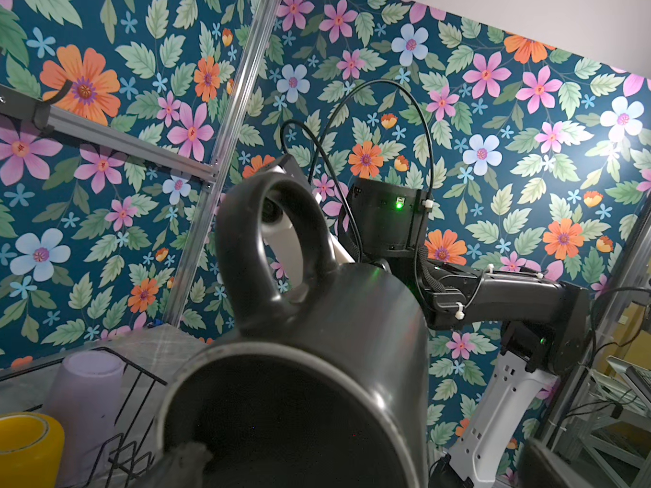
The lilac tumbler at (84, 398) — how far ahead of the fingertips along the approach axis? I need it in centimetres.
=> Something like 21.5 centimetres.
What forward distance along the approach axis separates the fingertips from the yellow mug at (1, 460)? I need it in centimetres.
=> Estimated 12.7 centimetres.
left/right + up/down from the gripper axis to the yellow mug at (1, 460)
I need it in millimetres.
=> To line the gripper up with the yellow mug at (1, 460) in its own frame, it should move 317 millimetres to the left and 176 millimetres down.
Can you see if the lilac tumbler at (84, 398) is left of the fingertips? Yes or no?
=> yes
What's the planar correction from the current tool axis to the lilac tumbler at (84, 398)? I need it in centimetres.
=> Go 31.7 centimetres to the left and 19.8 centimetres down.
